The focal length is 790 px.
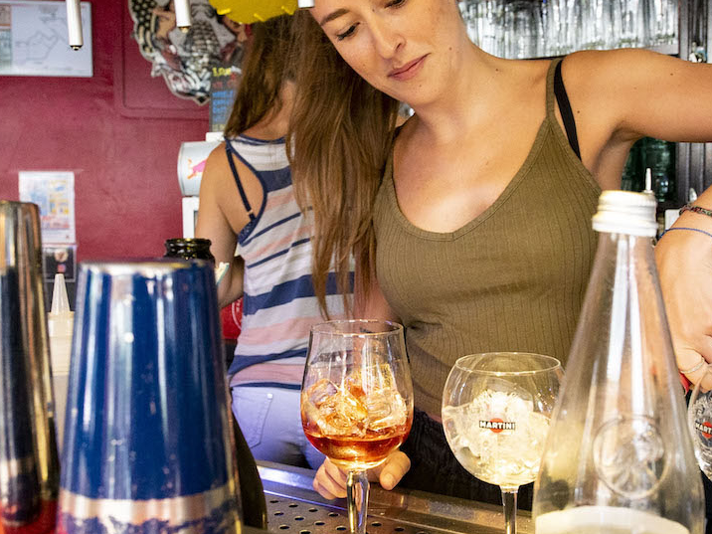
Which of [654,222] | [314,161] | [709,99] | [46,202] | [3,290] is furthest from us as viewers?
[46,202]

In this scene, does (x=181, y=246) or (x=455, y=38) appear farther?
(x=455, y=38)

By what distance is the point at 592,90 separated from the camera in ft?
4.33

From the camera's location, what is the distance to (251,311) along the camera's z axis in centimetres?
183

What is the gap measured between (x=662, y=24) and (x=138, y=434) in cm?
276

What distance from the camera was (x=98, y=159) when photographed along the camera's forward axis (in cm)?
416

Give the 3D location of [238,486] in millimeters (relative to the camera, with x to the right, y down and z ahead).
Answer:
(-95, 177, 640)

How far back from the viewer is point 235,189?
1805 mm

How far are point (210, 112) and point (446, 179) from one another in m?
2.84

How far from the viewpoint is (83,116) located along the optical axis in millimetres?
4137

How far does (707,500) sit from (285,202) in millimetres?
1669

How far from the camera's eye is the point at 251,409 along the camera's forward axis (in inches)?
66.7

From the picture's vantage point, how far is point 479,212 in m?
1.37

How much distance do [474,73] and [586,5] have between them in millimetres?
1695

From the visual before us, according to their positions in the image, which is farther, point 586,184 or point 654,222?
point 586,184

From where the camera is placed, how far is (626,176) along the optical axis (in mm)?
2991

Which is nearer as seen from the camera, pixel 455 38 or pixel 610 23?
pixel 455 38

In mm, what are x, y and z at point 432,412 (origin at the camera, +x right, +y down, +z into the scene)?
(134, 255, 1386)

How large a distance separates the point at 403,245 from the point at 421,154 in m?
0.21

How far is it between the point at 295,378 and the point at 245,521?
924mm

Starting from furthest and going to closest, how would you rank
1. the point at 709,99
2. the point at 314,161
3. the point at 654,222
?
the point at 314,161, the point at 709,99, the point at 654,222

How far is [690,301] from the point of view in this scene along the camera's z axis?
30.9 inches

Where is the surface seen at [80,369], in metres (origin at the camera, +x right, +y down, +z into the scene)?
(-0.20, 0.07, 0.58)
